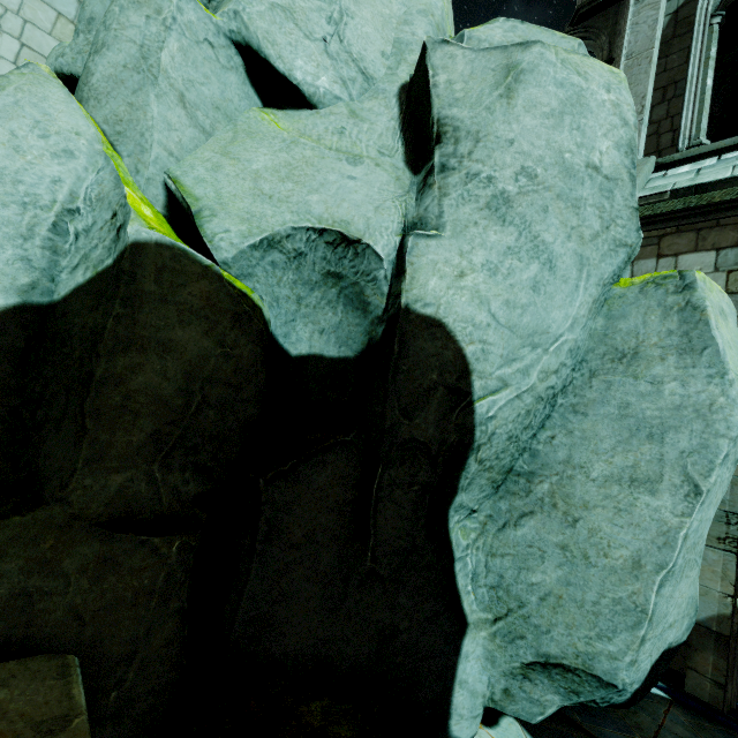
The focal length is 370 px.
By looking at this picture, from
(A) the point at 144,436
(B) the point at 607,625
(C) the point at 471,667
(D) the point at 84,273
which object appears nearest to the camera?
(A) the point at 144,436

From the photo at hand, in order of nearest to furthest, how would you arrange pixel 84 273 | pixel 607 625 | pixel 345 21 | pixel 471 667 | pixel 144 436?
1. pixel 144 436
2. pixel 84 273
3. pixel 607 625
4. pixel 471 667
5. pixel 345 21

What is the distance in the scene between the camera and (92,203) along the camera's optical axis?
242 cm

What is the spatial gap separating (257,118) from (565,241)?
275 centimetres

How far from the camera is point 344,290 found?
300cm

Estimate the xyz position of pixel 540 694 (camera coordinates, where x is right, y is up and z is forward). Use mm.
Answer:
(1271, -2417, 2738)

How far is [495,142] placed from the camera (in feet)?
9.30

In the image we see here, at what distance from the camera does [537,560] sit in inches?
112

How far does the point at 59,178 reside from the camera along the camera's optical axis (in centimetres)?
232

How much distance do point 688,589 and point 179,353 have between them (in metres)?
3.98

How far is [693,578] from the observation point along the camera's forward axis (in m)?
2.75

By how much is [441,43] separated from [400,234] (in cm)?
176

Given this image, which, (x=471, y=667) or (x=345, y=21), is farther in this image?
(x=345, y=21)

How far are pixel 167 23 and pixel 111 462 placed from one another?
308cm

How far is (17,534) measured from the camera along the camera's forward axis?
6.21 feet

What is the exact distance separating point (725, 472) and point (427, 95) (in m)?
3.68

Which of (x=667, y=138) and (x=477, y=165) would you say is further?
(x=667, y=138)

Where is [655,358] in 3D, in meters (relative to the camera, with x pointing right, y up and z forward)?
(2.21, 0.08, 2.85)

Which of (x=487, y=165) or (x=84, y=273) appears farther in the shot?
(x=487, y=165)

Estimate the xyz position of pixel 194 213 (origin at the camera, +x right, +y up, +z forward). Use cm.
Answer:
(-124, 110, 262)

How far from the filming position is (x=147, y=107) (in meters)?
2.64

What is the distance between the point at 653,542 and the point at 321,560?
2.34m

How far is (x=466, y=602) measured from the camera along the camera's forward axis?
2930 mm
